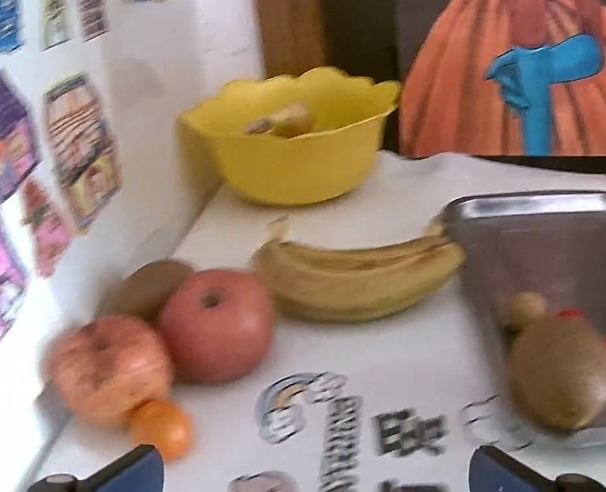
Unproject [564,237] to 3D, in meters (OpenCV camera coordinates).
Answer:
(0.237, -0.015, 0.401)

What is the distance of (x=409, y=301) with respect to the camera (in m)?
0.316

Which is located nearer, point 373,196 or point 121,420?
point 121,420

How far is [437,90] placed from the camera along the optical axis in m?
0.820

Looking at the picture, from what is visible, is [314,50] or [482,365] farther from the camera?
[314,50]

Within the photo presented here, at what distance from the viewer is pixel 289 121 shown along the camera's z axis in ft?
1.426

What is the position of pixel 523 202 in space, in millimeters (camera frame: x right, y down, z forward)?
(216, -50, 449)

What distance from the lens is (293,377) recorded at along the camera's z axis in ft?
0.938

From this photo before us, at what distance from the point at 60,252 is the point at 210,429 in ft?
0.474

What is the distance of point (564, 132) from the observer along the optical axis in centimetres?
85.5

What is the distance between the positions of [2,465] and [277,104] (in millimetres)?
487

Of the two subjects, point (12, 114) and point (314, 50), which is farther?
point (314, 50)

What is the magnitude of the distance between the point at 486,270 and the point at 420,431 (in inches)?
6.81

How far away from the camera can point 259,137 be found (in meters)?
0.421

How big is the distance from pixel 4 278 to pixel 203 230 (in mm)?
263

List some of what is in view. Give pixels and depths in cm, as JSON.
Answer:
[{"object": "small orange", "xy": [162, 432], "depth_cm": 22.9}, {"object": "yellow bowl", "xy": [294, 152], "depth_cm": 43.3}]

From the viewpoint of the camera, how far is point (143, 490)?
112mm

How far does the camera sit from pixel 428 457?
0.222 metres
